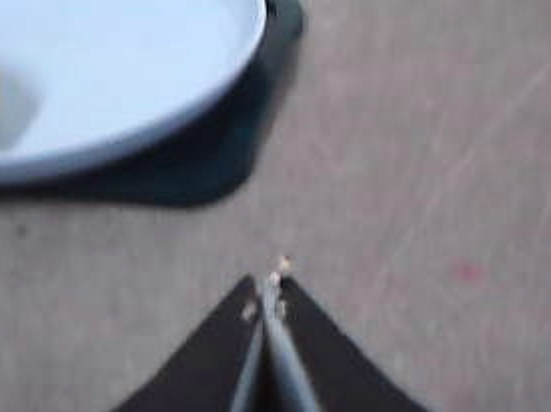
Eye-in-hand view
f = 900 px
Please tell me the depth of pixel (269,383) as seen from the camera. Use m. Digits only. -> 0.117
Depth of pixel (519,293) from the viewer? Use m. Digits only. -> 0.298
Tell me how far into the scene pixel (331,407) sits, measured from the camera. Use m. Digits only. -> 0.093
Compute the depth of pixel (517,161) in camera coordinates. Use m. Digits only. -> 0.349
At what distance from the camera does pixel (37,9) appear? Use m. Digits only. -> 0.437
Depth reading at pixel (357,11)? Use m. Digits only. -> 0.449
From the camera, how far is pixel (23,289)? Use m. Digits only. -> 0.312
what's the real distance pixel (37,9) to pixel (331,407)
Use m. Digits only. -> 0.384
